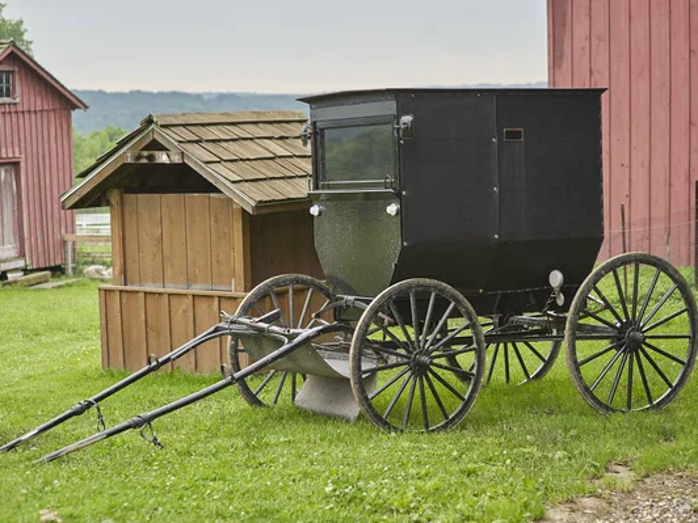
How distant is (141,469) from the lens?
8083 mm

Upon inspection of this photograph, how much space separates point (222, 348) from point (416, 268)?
3.46 metres

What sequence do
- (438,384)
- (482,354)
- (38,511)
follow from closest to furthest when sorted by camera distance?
(38,511) < (482,354) < (438,384)

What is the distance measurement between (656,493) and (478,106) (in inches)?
132

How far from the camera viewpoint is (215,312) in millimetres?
12028

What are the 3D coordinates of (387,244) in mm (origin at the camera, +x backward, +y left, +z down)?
(-9282, -304, -134)

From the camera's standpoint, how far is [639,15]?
18338 millimetres

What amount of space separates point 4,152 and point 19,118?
88 centimetres

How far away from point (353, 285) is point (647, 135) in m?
9.97

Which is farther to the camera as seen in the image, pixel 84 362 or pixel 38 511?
pixel 84 362

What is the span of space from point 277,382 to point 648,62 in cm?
969

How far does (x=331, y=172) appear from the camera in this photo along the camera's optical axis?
9961 mm

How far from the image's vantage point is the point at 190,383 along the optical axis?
11.9 metres

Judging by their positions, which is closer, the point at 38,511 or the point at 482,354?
the point at 38,511

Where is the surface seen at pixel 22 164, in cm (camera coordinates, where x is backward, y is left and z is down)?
(-2562, 707, -210)

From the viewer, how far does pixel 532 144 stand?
31.3ft

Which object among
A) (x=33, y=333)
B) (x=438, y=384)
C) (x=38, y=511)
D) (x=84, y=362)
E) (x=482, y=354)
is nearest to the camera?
(x=38, y=511)

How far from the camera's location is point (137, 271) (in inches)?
503

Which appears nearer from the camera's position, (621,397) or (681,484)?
(681,484)

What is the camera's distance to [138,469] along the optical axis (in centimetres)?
808

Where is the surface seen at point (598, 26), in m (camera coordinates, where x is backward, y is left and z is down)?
(-19.01, -4.01, -3.77)

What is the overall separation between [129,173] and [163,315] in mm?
1611

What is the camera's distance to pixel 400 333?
41.7 ft
